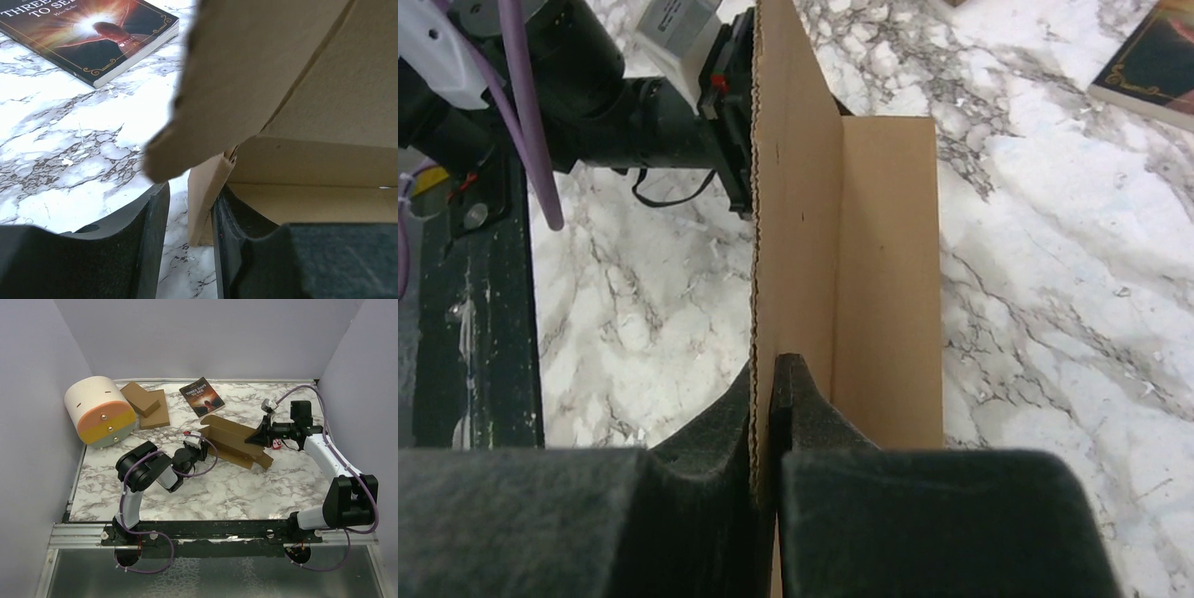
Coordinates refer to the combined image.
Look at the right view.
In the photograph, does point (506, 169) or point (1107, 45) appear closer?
point (1107, 45)

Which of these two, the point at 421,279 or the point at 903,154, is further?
the point at 421,279

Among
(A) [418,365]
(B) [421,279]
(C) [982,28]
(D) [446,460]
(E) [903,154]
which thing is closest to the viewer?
(D) [446,460]

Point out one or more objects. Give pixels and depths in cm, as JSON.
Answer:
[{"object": "box", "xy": [883, 275], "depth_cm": 22.7}]

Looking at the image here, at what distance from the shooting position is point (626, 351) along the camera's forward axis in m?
0.39

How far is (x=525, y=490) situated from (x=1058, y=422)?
11.91 inches

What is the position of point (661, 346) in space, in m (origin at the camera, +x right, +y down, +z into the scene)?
(-0.105, 0.035, 0.378)

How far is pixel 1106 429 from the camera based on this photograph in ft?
0.88

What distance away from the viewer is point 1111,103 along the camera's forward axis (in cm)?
33.8

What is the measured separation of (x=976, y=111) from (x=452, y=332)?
1.627 feet

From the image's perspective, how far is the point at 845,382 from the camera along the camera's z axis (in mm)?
211

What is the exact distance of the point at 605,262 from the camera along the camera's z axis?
42.8cm

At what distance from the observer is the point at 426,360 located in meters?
0.45

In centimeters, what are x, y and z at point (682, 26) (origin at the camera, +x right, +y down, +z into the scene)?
(-5.3, -12.7, 22.3)

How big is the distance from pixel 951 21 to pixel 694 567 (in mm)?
467

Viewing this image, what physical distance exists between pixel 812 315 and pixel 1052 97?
294 millimetres

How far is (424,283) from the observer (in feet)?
1.60

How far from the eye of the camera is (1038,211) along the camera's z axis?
0.33m
